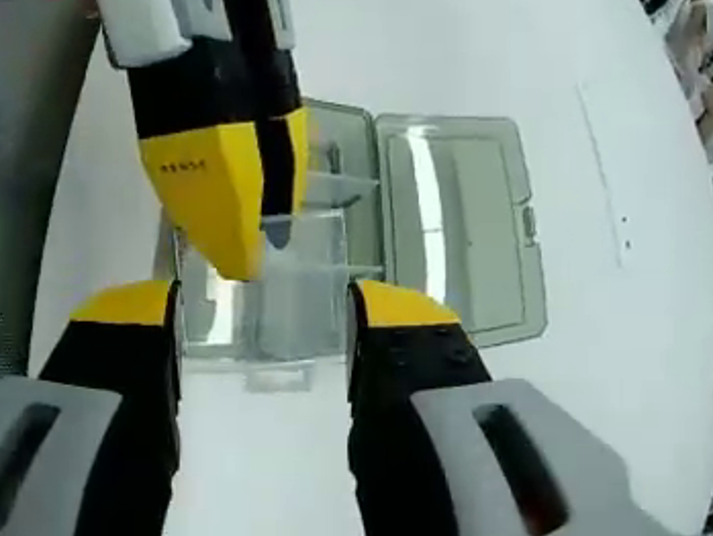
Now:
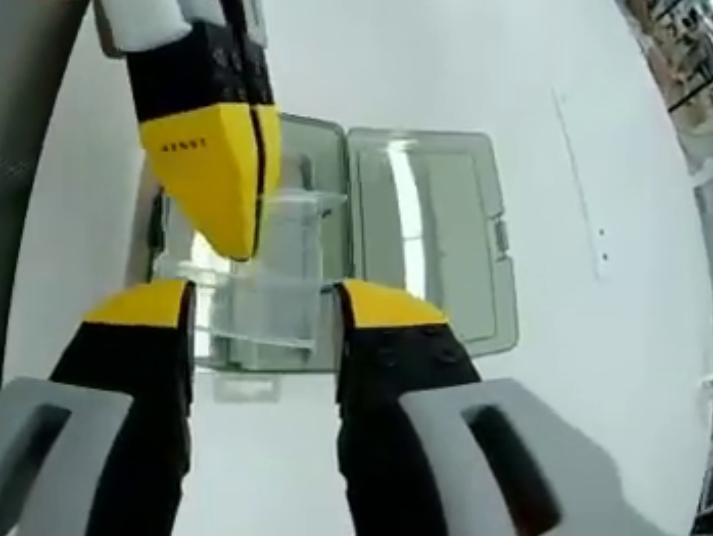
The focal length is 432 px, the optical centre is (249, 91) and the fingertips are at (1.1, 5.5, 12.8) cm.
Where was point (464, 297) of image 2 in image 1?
[491, 285]
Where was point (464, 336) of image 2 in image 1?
[491, 324]
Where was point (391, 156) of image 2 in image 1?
[412, 144]
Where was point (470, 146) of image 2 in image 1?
[497, 131]
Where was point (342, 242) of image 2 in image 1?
[373, 227]
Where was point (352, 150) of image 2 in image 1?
[380, 136]
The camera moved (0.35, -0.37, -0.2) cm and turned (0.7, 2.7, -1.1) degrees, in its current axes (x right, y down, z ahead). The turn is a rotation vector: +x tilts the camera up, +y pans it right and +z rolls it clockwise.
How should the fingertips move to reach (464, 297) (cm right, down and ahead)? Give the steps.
Same point in image 1: (491, 285)
Lens distortion: too large to triangulate
Depth by eye ≈ 23.7 cm
Right of the camera ≈ 14.3 cm
Down from the camera ≈ 13.7 cm
Offset = (right, down, depth) - fingertips = (14.3, 13.7, 23.7) - (1.1, 5.5, 12.8) = (13.2, 8.2, 10.9) cm
If I closed now, would that point be between the fingertips? no
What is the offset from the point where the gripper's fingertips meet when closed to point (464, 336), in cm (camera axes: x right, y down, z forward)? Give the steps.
Same point in image 1: (491, 324)
Lens distortion: too large to triangulate
Depth by eye ≈ 22.1 cm
Right of the camera ≈ 13.9 cm
Down from the camera ≈ 15.9 cm
Offset = (right, down, depth) - fingertips = (13.9, 15.9, 22.1) - (1.1, 5.5, 12.8) = (12.8, 10.4, 9.3) cm
If I closed now, would that point be between the fingertips? no
